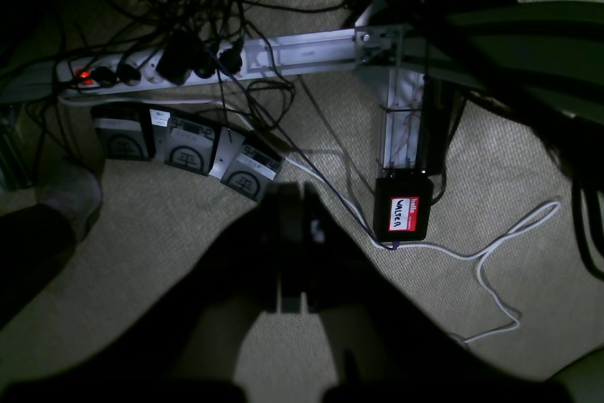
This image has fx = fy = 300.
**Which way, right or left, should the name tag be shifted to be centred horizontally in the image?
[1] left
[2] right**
[1] left

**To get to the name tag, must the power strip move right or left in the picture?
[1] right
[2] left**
[1] right

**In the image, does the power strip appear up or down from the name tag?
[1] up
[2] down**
[1] up

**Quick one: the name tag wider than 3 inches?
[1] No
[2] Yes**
[1] No

